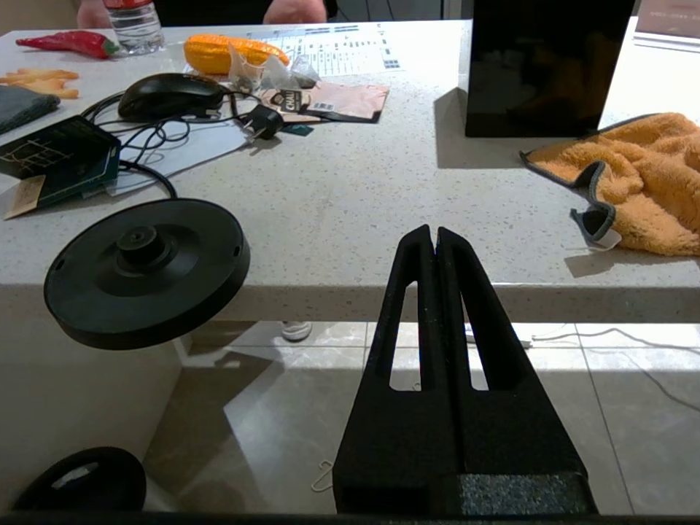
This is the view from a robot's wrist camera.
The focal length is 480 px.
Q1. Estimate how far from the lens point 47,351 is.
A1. Roughly 92.8 cm

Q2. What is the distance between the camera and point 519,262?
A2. Roughly 33.8 cm

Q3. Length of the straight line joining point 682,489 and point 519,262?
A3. Roughly 105.0 cm

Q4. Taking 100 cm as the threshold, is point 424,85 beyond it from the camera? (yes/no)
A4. No

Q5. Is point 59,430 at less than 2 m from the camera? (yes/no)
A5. Yes

